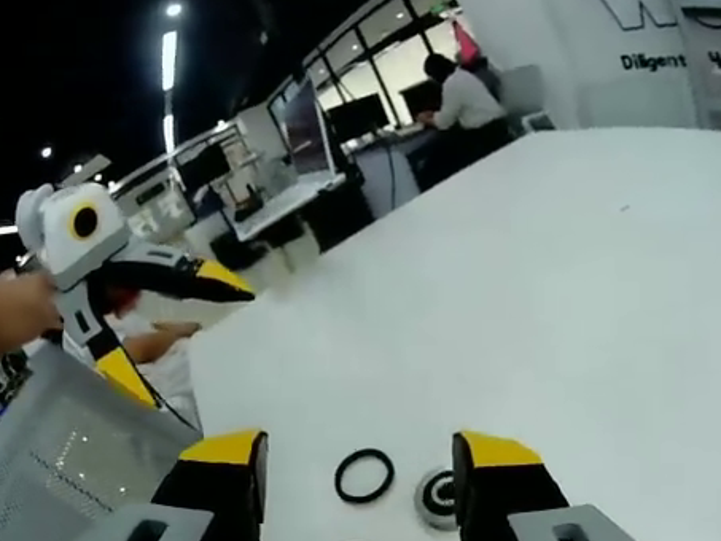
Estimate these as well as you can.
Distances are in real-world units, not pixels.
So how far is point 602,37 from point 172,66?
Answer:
approx 3.44 m
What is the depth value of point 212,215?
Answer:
The camera is 3.32 m from point 212,215.
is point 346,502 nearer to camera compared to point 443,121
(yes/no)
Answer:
Yes.
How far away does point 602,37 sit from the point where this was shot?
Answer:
Approximately 1.31 m.
